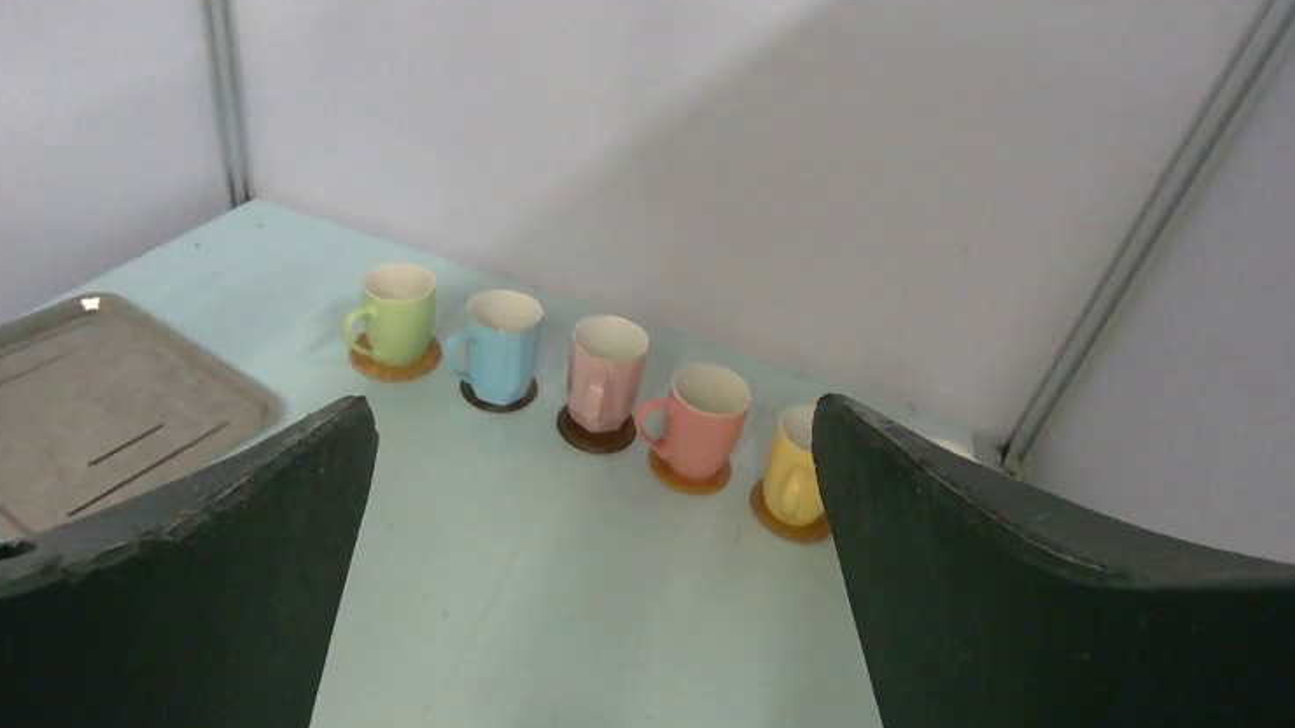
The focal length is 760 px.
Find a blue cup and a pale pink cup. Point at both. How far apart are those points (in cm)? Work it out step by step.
Blue cup: at (494, 349), depth ≈ 79.8 cm
Pale pink cup: at (613, 343), depth ≈ 83.5 cm
Difference across the image ≈ 12.7 cm
Depth difference = 83.5 - 79.8 = 3.7 cm
Total distance = √(difference across the image² + depth difference²) = √(12.7² + 3.7²) = 13.2 cm
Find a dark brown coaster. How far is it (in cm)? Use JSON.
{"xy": [597, 443], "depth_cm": 82.4}
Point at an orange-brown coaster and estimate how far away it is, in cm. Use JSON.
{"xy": [809, 532], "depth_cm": 76.1}
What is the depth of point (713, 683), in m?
0.62
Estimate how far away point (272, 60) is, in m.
1.08
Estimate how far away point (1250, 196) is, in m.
0.65
